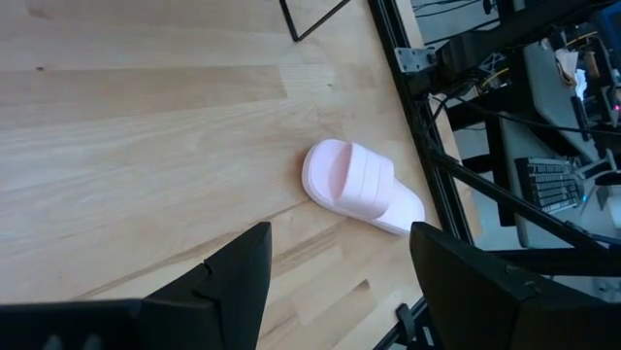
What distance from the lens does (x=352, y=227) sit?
470 mm

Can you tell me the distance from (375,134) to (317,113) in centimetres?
13.5

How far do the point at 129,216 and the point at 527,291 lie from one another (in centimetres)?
30.4

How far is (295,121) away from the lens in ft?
1.432

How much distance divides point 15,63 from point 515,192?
931 mm

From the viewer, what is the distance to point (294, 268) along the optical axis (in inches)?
15.26

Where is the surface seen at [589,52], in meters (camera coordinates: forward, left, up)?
(1.400, -1.245, 0.567)

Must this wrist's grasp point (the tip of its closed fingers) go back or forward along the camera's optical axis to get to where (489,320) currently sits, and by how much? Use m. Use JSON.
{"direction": "back", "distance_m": 0.044}

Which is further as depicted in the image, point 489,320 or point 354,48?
point 354,48

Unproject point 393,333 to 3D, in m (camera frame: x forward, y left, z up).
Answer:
(0.483, -0.124, -0.241)

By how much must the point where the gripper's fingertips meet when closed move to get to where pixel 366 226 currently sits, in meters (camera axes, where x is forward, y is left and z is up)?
(0.381, -0.073, -0.056)

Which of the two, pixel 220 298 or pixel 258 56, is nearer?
pixel 220 298

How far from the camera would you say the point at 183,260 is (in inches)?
12.02

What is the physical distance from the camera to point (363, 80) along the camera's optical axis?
1.840ft

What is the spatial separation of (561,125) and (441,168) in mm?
573

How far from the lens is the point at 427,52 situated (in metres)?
0.686

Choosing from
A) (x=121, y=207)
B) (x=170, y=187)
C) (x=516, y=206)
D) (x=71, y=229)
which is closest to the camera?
(x=71, y=229)

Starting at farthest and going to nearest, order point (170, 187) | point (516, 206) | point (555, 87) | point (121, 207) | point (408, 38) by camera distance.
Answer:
point (555, 87) → point (408, 38) → point (516, 206) → point (170, 187) → point (121, 207)

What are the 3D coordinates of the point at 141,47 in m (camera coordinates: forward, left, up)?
(0.318, 0.176, 0.134)

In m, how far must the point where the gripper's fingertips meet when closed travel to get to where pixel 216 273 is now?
0.051

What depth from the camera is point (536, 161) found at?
32.86 inches

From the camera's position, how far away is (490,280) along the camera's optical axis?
0.065 meters

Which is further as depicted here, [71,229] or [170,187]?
[170,187]

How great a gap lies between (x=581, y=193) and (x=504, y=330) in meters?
1.390

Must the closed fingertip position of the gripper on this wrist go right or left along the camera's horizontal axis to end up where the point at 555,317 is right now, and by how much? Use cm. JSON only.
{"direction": "right", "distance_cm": 2.9}

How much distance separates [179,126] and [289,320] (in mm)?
252

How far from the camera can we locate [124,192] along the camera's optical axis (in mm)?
283
